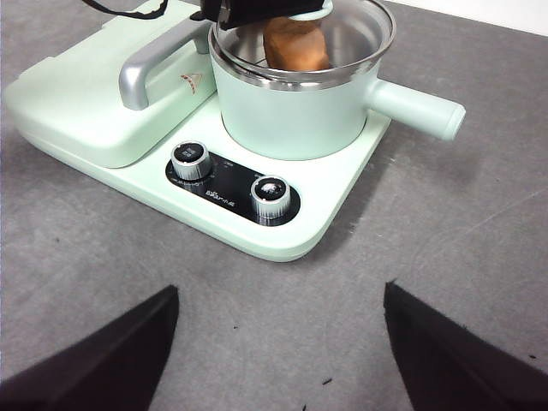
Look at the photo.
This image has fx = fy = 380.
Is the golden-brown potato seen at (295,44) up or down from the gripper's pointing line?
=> Up.
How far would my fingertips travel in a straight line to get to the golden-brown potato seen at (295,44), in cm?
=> 28.1 cm.
